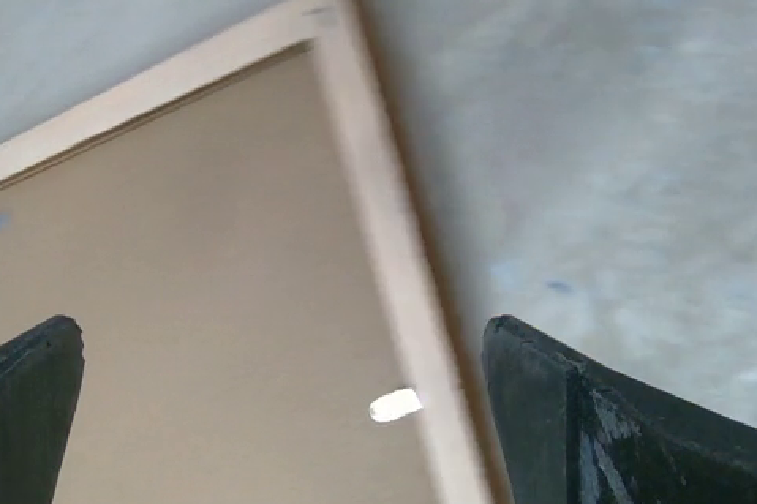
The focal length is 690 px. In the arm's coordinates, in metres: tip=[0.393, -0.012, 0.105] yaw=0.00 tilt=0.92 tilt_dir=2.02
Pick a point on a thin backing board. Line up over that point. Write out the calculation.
Thin backing board: at (190, 217)
Spot straight below the gripper: (422, 284)
Error right in the picture ≈ -0.094 m
Error up in the picture ≈ 0.021 m
Picture right, in the arm's axes = (cos(yaw), sin(yaw)) = (cos(0.00), sin(0.00)) = (1.000, 0.000)
Picture up, in the arm's axes = (-sin(yaw), cos(yaw)) = (0.000, 1.000)
Move = error right × picture right + error up × picture up = -0.094 × (1.000, 0.000) + 0.021 × (0.000, 1.000) = (-0.094, 0.021) m
Target = tip + move = (0.393, -0.012) + (-0.094, 0.021) = (0.299, 0.009) m
Length of the move = √((-0.094)² + 0.021²) = 0.096 m
Lined up before moving (within 0.02 m)? 0.096 ≥ 0.02, so no
